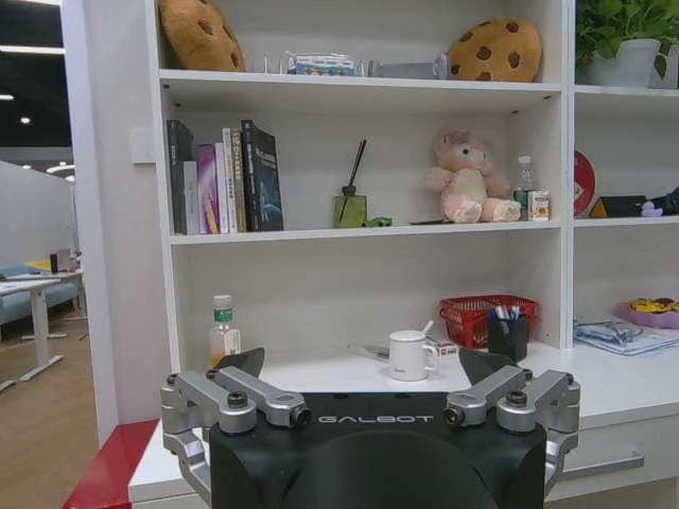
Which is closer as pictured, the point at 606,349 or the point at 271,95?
the point at 271,95

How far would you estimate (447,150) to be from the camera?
118.6 centimetres

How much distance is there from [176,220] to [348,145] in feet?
1.702

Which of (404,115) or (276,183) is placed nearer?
(276,183)

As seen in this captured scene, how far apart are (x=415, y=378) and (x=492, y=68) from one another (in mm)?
827

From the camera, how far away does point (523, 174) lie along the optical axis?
1.146 metres

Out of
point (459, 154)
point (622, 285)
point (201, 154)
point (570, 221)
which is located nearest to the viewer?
point (201, 154)

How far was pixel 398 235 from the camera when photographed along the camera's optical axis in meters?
1.238

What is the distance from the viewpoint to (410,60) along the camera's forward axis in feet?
3.783

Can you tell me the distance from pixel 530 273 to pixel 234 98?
3.073ft

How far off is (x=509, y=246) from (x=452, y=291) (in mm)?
231

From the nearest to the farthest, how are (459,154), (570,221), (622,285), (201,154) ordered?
(201,154), (570,221), (459,154), (622,285)

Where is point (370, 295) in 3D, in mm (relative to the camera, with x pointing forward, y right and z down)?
(1235, 87, 105)

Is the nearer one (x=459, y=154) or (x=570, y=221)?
(x=570, y=221)

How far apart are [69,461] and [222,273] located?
1682mm

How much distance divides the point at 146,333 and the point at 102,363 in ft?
0.436

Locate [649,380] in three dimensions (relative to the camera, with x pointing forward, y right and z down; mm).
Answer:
(877, 654, 255)

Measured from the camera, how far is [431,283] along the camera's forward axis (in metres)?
1.272

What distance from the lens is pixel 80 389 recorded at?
296.4 centimetres

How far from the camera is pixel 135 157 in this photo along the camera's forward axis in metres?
1.078

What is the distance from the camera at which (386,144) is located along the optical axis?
1209 millimetres

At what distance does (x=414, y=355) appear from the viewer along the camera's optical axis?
92.3cm

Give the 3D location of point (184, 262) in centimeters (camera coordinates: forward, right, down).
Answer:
(103.7, -39.2, 0.6)
